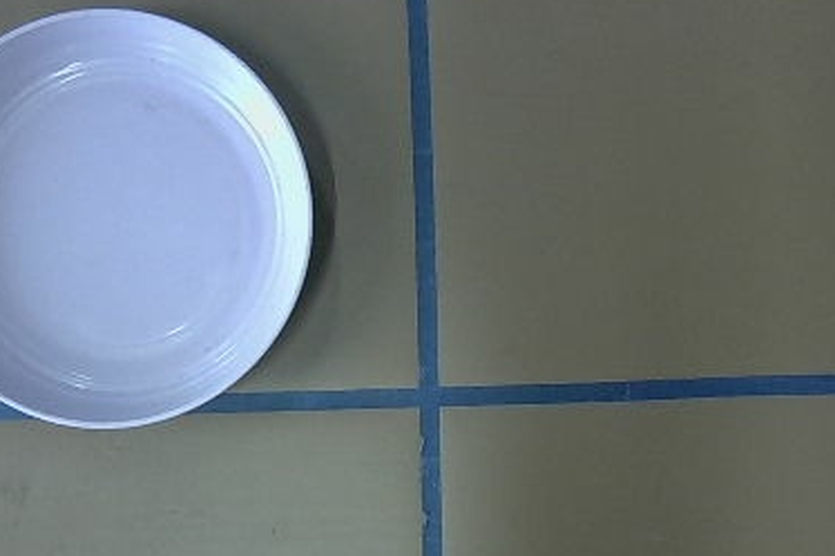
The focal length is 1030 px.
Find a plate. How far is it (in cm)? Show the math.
Position in the image: (106, 199)
Edge pixels: (104, 10), (104, 427)
Apparent size = 427 − 10 = 417 px
True size ≈ 19.8 cm
Distance from the camera = focal length × true size / apparent size = 1030 × 19.8 / 417 = 48.9 cm
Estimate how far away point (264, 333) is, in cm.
49.1
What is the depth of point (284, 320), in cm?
48.7
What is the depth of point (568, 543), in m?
0.509
